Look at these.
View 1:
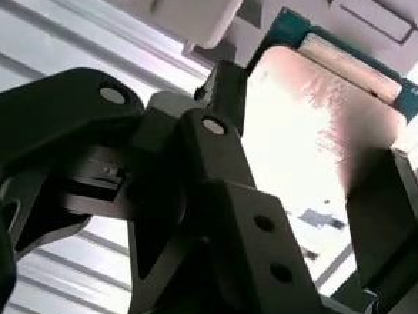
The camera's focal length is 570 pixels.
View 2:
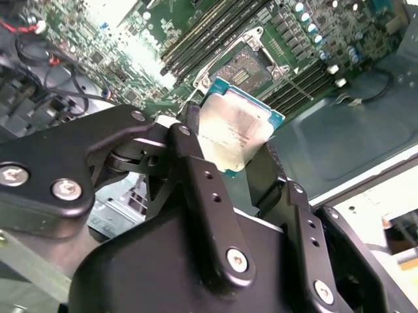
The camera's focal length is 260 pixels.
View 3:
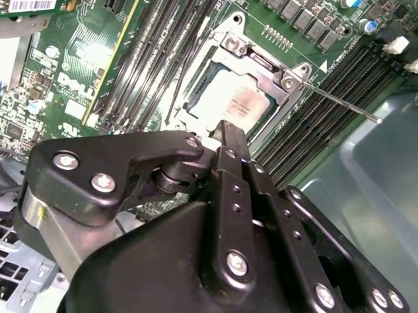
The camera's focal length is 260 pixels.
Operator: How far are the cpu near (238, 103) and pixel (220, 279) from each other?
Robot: ~14.1 cm
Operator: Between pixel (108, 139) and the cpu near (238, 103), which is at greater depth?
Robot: the cpu near (238, 103)
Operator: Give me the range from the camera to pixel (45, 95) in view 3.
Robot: ~19.2 cm
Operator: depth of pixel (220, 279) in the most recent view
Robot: ~6.0 cm
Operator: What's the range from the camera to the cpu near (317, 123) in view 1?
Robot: ~14.8 cm
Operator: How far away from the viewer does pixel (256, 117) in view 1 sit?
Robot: ~14.8 cm
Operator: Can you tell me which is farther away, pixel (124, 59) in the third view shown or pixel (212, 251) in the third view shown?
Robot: pixel (124, 59) in the third view shown
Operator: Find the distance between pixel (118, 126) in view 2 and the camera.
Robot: ~9.7 cm
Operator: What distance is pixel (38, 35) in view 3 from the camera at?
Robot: ~17.0 cm
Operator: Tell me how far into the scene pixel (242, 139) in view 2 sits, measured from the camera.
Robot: ~15.3 cm
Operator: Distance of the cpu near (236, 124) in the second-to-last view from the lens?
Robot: ~14.8 cm
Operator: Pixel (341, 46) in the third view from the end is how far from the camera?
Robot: ~14.1 cm
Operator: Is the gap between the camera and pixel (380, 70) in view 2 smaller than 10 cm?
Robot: nope
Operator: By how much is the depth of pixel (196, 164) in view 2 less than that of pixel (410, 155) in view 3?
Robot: 6.5 cm
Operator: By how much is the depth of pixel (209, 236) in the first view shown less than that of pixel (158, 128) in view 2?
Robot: 3.1 cm
